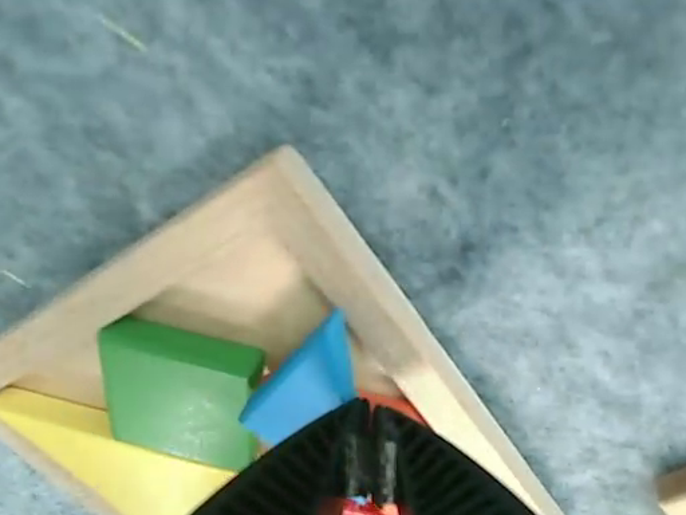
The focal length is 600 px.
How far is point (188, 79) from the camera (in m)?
0.104
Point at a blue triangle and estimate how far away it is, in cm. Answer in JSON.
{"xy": [311, 382], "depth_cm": 12.3}
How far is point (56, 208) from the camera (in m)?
0.125
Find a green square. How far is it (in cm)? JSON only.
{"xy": [177, 385], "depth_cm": 13.6}
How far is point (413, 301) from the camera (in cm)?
12.5
